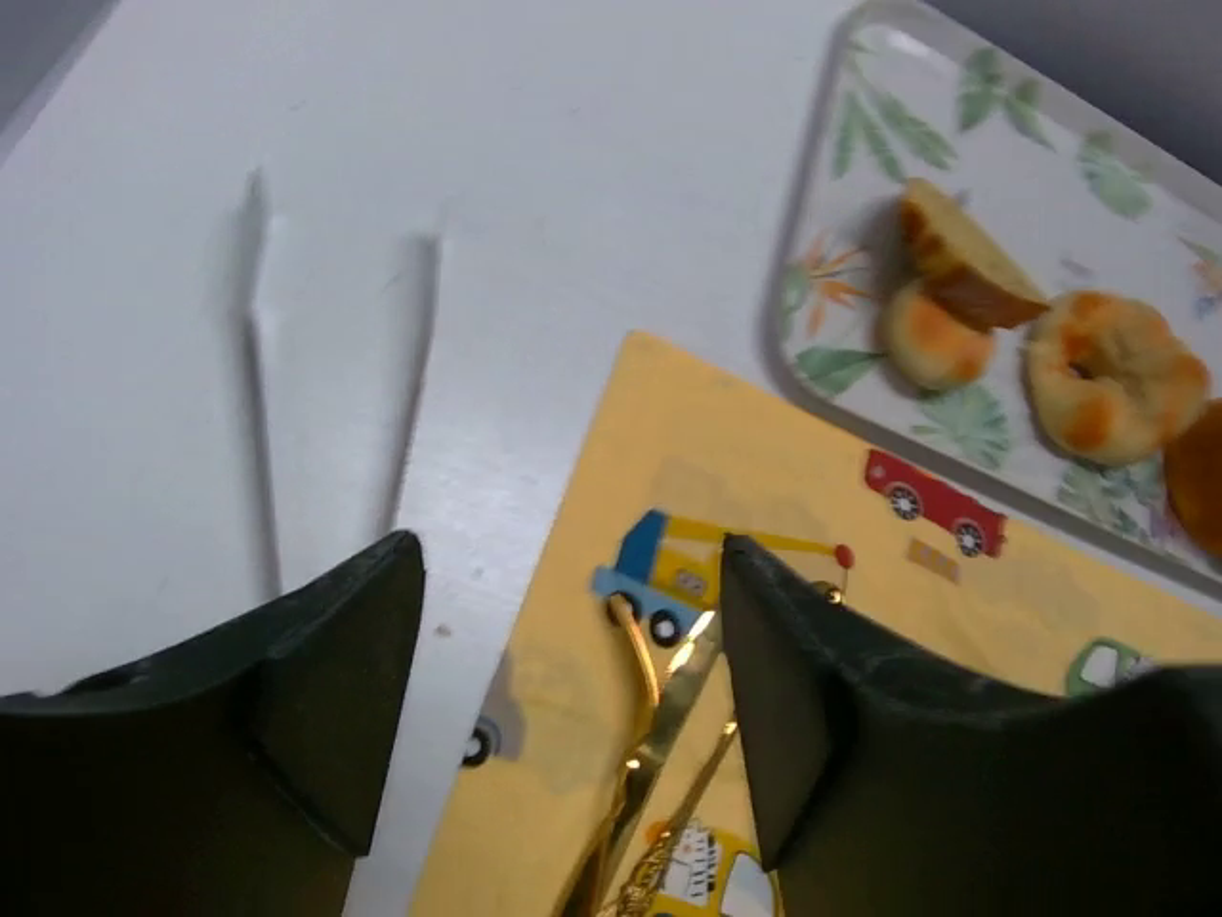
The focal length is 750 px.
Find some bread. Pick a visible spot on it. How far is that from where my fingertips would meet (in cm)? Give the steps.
Where the fingertips would meet: pixel (569, 550), depth: about 14.9 cm
Bread: pixel (965, 268), depth: about 38.8 cm
Ahead = object depth - fingertip depth = 38.8 - 14.9 = 23.9 cm
Right of the fingertips: about 19.8 cm
Down from the fingertips: about -12.0 cm
Straight-line distance = sqrt(ahead^2 + right^2 + down^2) = sqrt(23.9^2 + 19.8^2 + (-12.0)^2) = 33.3 cm
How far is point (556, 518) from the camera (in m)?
0.359
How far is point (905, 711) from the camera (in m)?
0.061
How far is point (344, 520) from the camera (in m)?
0.329
